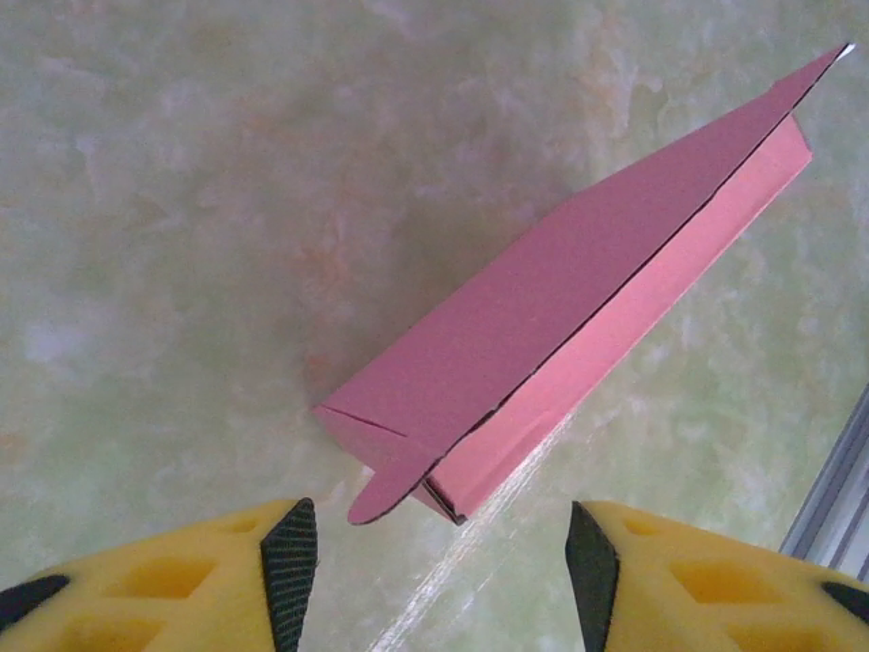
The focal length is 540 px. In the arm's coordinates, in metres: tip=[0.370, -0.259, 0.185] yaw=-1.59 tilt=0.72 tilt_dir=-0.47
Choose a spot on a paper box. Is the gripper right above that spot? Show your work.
Paper box: at (661, 216)
Going straight down, the gripper lands at: (400, 472)
Gap right in the picture ≈ 0.088 m
Gap up in the picture ≈ 0.075 m
Picture right, in the arm's axes = (cos(yaw), sin(yaw)) = (cos(-1.59), sin(-1.59)) = (-0.019, -1.000)
Picture up, in the arm's axes = (-sin(yaw), cos(yaw)) = (1.000, -0.019)
Move = gap right * picture right + gap up * picture up = 0.088 * (-0.019, -1.000) + 0.075 * (1.000, -0.019) = (0.073, -0.089) m
Goal = tip + move = (0.370, -0.259) + (0.073, -0.089) = (0.443, -0.348) m
Length of the move = sqrt(0.073^2 + (-0.089)^2) = 0.115 m
Lined up (within 0.02 m)? 0.115 >= 0.02, so no
